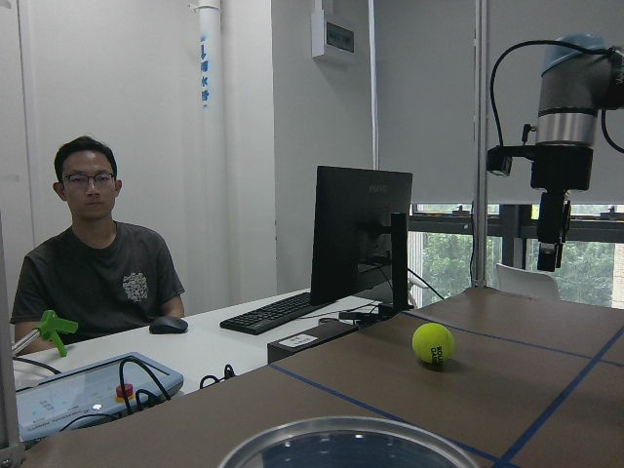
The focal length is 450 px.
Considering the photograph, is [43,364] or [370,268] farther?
[370,268]

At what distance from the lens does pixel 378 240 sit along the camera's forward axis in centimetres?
122.4

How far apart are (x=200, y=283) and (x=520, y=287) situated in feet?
5.676

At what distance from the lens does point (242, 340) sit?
1.193m

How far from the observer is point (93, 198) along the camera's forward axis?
143.5 centimetres

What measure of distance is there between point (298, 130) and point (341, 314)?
1.460 meters

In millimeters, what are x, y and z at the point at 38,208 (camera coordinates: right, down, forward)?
(-1323, -134, 2185)

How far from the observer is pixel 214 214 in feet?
8.375

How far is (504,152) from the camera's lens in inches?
25.28

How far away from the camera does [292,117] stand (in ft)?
8.001

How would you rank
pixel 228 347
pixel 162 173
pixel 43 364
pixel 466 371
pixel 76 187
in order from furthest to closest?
pixel 162 173, pixel 76 187, pixel 228 347, pixel 43 364, pixel 466 371

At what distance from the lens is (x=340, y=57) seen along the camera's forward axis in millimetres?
2602

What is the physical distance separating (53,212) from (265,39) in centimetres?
137.4

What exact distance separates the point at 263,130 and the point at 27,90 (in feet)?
3.692

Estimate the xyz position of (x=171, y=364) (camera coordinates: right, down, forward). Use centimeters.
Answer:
(-32.1, 29.3, 103.3)

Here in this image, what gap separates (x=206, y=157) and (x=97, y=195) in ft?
3.728

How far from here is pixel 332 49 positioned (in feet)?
8.356

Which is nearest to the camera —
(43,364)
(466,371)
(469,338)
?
(466,371)

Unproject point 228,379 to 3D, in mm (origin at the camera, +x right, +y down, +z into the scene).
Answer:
(-131, 226, 712)

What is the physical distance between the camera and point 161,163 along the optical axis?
8.556 ft

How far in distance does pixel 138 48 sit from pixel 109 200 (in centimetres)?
137.8

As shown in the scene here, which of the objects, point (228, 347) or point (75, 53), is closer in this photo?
point (228, 347)

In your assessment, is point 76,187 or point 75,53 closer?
point 76,187
